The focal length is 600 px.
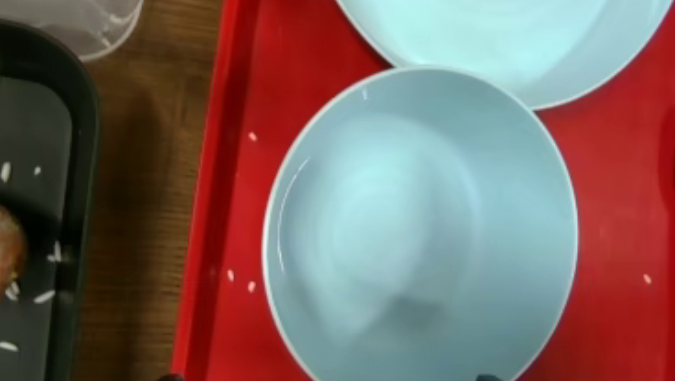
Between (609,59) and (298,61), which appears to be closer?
(298,61)

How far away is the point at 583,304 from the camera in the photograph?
285 mm

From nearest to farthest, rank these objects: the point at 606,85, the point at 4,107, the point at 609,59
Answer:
the point at 4,107, the point at 609,59, the point at 606,85

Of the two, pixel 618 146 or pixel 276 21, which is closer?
pixel 276 21

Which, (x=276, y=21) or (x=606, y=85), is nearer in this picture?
(x=276, y=21)

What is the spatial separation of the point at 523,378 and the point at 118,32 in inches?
8.87

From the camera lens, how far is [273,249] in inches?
7.96

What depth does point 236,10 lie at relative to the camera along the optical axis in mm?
211

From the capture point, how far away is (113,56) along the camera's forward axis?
0.688ft

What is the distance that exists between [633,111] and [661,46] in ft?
0.12

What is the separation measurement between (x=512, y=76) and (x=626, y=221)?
0.10m

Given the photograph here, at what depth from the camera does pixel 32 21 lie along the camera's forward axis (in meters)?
0.18

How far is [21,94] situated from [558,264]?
0.20 metres

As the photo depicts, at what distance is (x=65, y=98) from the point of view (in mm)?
200

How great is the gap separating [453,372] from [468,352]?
0.01 metres

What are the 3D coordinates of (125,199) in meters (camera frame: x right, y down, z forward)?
(-0.076, 0.003, 0.213)

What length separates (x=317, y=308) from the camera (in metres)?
0.23

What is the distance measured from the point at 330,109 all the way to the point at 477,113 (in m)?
0.06

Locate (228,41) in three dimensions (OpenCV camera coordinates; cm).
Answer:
(-3.8, -5.2, 21.1)

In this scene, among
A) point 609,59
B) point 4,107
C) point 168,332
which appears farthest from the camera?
point 609,59

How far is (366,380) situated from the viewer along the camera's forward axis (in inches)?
8.32

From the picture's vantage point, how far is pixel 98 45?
0.669 feet

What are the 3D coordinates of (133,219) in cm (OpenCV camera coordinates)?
(-7.3, 1.1, 21.4)
